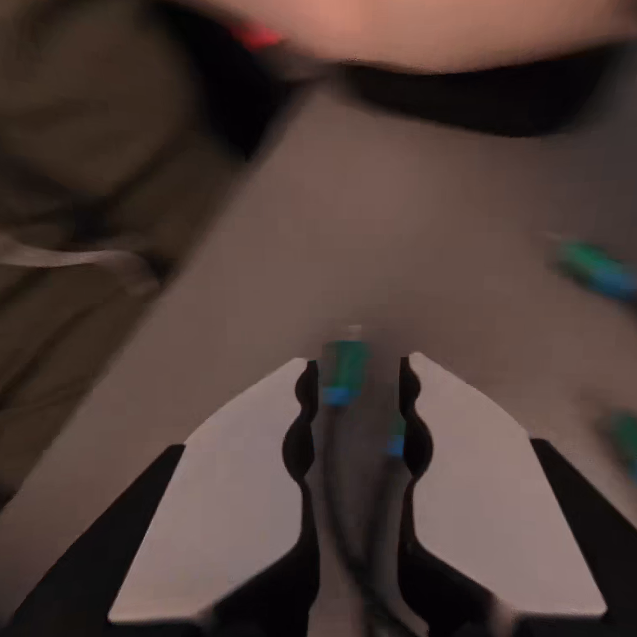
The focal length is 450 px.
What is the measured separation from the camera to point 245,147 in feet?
1.68

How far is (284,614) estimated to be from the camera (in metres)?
0.07

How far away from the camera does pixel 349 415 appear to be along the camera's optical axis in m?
0.23

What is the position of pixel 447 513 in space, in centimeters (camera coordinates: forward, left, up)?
(7.2, -2.2, -3.4)

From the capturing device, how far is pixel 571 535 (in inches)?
2.57

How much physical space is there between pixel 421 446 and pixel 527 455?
0.072ft

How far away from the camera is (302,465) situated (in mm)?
103

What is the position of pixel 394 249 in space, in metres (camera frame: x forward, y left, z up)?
(0.271, -0.047, 0.037)

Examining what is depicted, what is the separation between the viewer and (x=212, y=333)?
28.1 centimetres

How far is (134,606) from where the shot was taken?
6.1cm

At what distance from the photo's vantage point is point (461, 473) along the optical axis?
8.0cm

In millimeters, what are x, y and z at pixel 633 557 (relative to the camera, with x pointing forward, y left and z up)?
(60, -49, -37)

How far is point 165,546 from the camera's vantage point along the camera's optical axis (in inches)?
2.78
